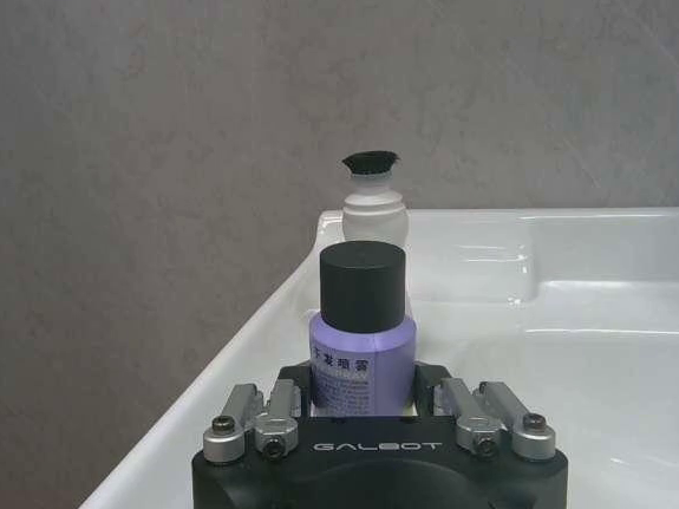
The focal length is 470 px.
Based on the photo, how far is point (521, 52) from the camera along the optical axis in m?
0.43

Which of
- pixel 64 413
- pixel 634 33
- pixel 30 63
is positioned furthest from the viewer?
pixel 64 413

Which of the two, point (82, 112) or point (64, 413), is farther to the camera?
point (64, 413)

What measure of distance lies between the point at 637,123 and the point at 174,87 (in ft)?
1.54

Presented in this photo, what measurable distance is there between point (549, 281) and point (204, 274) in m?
0.40

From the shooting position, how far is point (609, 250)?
43.4 centimetres

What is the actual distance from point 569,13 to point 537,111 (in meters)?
0.08

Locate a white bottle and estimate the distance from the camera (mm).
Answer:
(374, 211), 300 mm

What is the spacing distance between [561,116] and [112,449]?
0.77 metres

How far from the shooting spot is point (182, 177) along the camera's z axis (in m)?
0.55

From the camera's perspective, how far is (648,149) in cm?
43.6

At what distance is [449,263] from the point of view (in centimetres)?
45.0

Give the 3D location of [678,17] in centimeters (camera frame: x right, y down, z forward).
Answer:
(28.8, -20.2, 40.0)

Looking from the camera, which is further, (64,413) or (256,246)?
(64,413)

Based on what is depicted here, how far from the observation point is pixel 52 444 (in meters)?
0.75

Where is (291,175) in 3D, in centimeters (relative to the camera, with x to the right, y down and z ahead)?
(-5.4, -8.7, 51.9)

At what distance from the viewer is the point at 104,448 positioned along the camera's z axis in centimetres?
72.2

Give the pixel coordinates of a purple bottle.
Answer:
(363, 352)

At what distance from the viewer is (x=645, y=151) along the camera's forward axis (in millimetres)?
437
